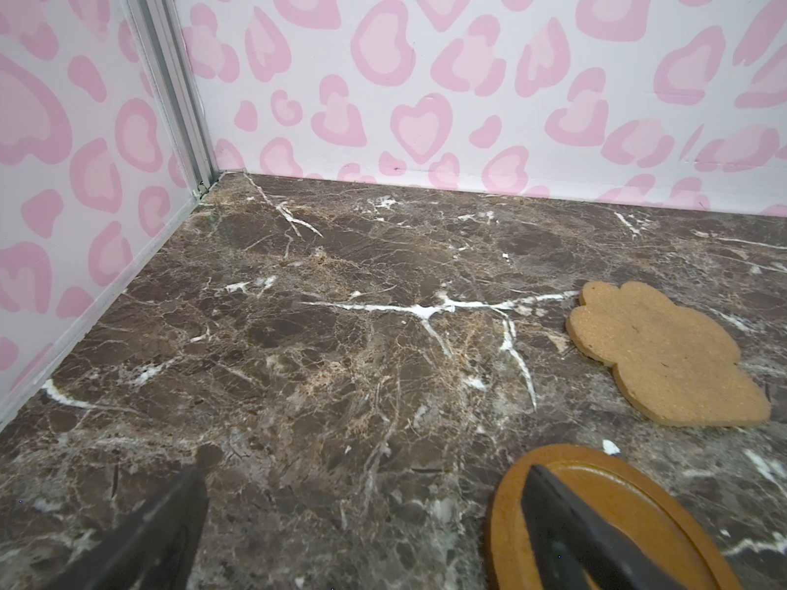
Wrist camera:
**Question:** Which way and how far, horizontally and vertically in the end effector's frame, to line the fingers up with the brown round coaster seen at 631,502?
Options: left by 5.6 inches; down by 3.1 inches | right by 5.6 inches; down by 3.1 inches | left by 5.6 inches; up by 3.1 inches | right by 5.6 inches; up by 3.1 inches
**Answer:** right by 5.6 inches; down by 3.1 inches

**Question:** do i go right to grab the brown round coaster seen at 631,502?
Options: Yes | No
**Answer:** Yes

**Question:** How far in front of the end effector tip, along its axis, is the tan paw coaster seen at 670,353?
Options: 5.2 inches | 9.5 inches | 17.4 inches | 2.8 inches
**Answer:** 5.2 inches

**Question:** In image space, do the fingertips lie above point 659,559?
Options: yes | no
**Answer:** yes

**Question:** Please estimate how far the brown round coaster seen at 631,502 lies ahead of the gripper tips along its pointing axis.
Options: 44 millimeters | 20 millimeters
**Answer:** 44 millimeters

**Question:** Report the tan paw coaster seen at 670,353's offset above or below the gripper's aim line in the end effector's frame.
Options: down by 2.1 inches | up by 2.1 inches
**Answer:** down by 2.1 inches

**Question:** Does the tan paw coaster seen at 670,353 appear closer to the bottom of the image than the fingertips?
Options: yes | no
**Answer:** no

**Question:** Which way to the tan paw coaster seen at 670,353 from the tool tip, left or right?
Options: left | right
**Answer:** right

